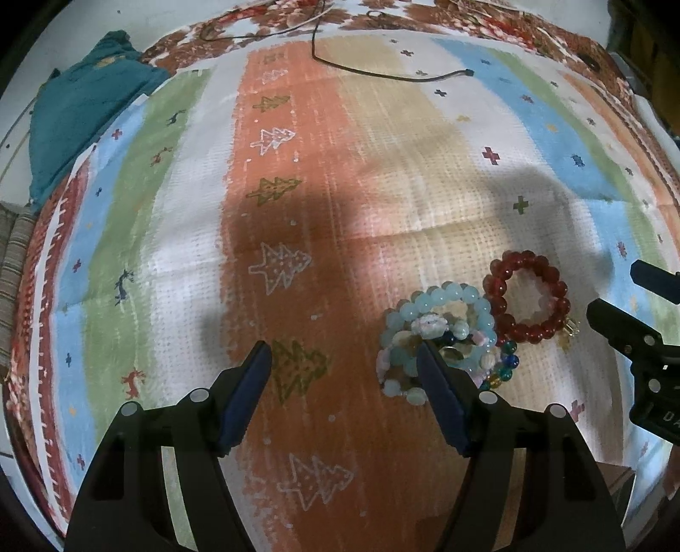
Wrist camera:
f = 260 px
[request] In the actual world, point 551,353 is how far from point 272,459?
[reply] About 19.2 centimeters
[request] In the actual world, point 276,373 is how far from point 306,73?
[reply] About 32.5 centimeters
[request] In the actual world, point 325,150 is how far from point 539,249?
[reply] About 18.9 centimeters
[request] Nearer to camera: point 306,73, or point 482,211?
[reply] Point 482,211
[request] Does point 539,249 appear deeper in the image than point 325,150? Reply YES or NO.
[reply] NO
